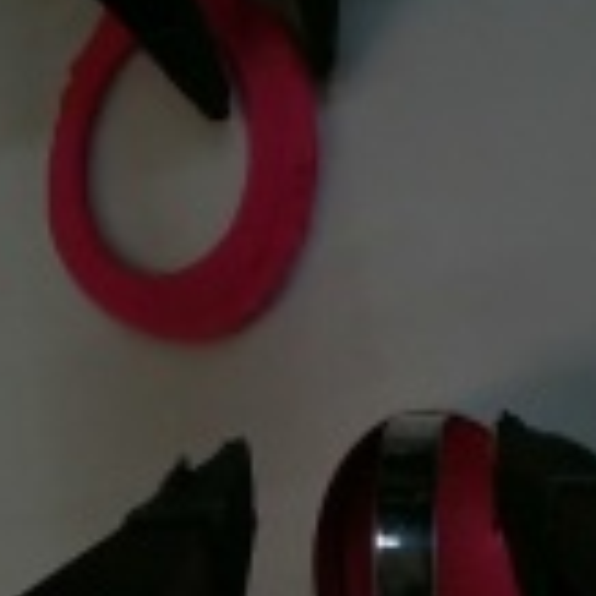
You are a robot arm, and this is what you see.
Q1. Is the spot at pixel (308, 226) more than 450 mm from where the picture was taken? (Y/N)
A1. N

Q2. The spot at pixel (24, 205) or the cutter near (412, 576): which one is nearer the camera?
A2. the cutter near (412, 576)

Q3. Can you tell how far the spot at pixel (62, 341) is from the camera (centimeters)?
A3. 26 cm

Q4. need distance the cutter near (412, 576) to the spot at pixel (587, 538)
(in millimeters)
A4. 64 mm

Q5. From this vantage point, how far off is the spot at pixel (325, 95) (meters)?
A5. 0.25 m

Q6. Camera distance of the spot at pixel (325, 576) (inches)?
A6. 8 in

